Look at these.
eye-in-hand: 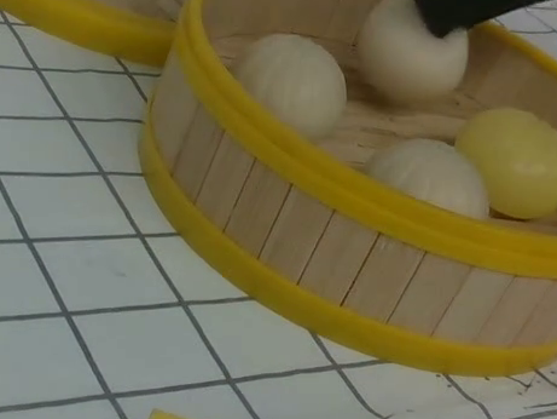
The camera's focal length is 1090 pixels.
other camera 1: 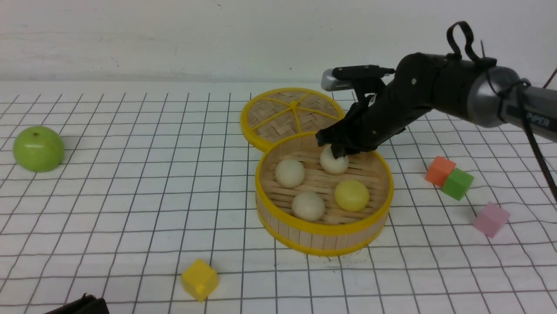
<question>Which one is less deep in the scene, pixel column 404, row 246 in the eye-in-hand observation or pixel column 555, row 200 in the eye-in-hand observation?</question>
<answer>pixel column 404, row 246 in the eye-in-hand observation</answer>
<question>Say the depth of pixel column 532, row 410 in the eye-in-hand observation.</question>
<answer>around 42.4 cm</answer>
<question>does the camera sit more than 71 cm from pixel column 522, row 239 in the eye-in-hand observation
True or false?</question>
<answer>false</answer>
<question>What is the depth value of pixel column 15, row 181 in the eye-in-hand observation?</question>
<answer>around 42.0 cm</answer>
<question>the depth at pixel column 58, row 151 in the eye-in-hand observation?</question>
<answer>around 45.0 cm</answer>
